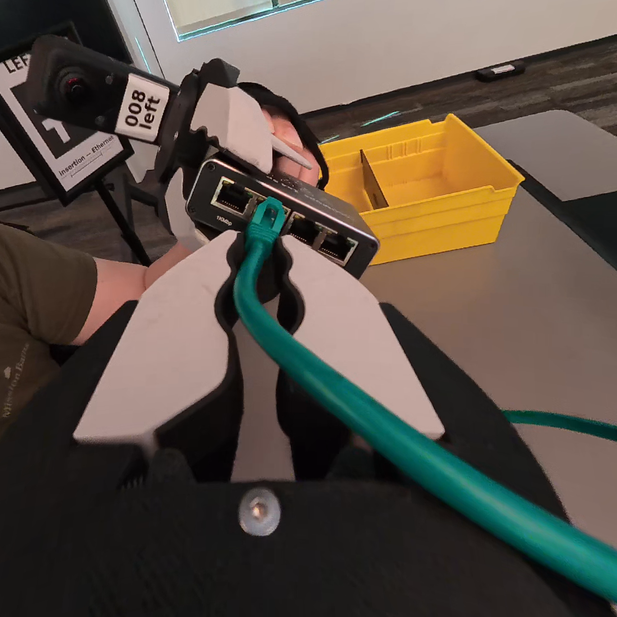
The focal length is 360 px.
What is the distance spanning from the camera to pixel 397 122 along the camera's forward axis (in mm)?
2399

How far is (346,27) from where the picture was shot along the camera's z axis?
228.3cm

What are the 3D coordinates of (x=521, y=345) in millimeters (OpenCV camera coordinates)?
(215, 32, 415)

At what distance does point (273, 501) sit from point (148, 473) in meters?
0.02

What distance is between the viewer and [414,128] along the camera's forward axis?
56.8 centimetres

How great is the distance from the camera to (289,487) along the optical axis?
2.25 inches

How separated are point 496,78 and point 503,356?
2.95 m

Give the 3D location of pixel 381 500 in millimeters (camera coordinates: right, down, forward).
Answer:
(10, 26, 57)

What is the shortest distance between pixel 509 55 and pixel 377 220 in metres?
3.06

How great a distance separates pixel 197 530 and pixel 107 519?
0.041 feet

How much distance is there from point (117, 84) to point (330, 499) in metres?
0.25

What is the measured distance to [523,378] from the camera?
0.39m

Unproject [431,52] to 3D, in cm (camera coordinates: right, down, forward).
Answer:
(86.2, -184.9, 248.2)

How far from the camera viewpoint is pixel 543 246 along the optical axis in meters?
0.50

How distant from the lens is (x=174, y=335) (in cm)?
8.3

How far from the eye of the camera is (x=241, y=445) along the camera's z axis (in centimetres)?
38.8

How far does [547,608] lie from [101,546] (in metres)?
0.05

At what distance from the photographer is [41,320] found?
352mm
